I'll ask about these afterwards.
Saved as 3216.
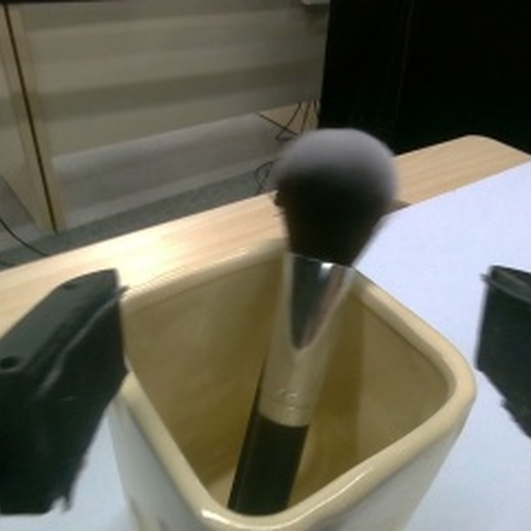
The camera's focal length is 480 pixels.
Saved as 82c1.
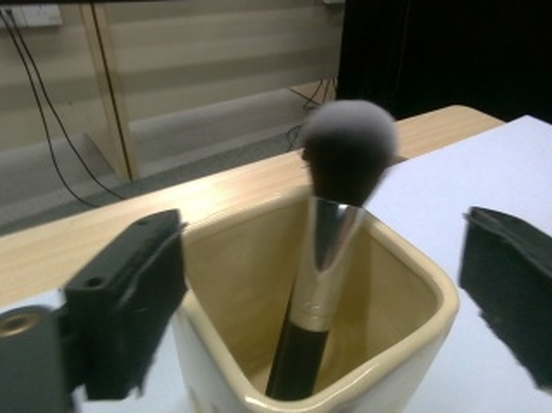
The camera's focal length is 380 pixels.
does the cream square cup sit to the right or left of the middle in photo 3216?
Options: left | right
right
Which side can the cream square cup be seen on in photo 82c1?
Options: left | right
right
